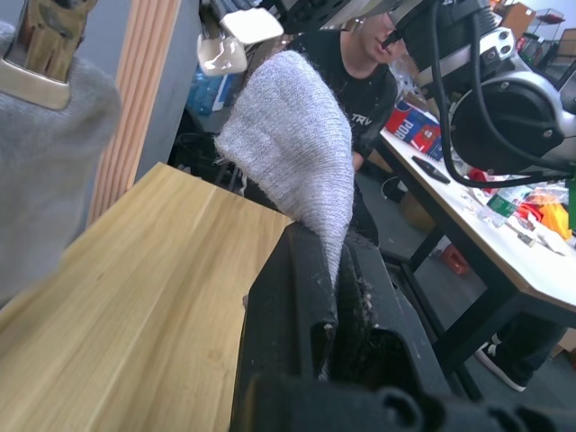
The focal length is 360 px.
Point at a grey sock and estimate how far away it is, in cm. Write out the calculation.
Pixel: (286, 135)
Endpoints: (270, 197), (349, 128)
Size in the image = sqrt((349 - 270)**2 + (197 - 128)**2) = 105 px
Actual size ~ 2.6 cm
Distance from the camera = focal length * actual size / size in the image = 360 * 2.6 / 105 = 8.9 cm
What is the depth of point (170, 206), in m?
0.548
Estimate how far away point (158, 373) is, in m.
0.313
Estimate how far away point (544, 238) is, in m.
1.042
